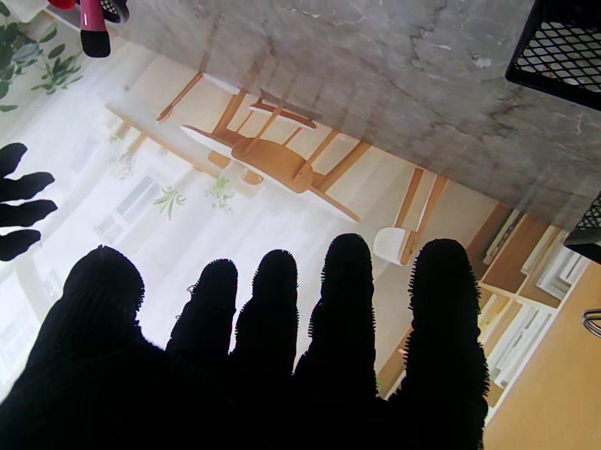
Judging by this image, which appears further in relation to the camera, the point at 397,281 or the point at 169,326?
the point at 169,326

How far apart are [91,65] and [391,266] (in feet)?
2.785

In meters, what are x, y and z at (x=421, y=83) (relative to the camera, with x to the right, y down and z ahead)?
(0.096, -0.115, 0.293)

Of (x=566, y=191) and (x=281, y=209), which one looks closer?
(x=566, y=191)

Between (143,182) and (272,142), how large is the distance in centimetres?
27.7

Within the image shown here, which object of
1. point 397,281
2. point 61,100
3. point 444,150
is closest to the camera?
point 444,150

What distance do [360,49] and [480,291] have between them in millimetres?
305

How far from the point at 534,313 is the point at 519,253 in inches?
2.70

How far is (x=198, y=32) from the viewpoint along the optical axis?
0.474 metres

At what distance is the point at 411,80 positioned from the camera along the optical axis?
29.6 centimetres

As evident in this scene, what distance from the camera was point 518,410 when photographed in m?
0.382

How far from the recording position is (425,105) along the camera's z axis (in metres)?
0.326

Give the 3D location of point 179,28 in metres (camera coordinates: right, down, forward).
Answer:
(-0.182, -0.295, 0.495)

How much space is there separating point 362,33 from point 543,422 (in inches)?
16.36

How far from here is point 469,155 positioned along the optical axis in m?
0.378

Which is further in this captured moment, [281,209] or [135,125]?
[135,125]

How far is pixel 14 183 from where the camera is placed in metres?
0.271

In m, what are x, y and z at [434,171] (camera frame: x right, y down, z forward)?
(0.177, -0.071, 0.485)

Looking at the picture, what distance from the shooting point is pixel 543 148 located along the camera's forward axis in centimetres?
29.0

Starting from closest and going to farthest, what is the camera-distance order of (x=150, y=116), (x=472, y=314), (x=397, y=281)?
1. (x=472, y=314)
2. (x=397, y=281)
3. (x=150, y=116)

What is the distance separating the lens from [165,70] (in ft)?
2.414

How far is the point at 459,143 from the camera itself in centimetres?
36.3

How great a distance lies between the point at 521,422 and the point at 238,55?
0.550 m
